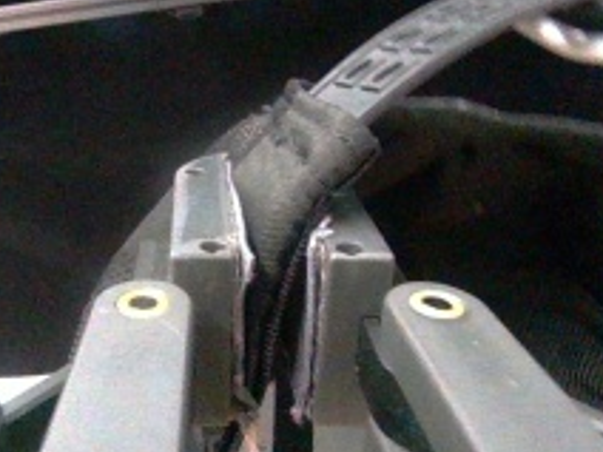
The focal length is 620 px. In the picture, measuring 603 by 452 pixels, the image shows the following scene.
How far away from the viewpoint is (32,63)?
3.428 feet

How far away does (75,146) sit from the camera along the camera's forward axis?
44.10 inches

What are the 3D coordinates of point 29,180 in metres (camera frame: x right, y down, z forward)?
(-0.527, -0.087, 1.134)

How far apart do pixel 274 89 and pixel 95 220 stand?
436 millimetres

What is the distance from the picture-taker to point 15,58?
103.7cm

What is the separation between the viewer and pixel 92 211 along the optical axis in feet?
3.872

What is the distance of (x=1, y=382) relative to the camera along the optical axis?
1.296 metres

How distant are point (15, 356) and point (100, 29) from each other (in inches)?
29.07

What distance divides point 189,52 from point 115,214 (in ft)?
1.157

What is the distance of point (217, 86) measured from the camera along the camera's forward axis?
111.8 cm

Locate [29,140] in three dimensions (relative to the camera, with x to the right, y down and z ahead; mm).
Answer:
(-515, -161, 1103)

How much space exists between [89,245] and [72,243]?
35 mm

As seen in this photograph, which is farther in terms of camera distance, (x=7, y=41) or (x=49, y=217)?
(x=49, y=217)

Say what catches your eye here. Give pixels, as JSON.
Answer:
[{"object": "plastic adjuster strap", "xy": [445, 18]}]

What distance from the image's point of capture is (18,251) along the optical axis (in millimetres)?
1191

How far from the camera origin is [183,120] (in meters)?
1.134
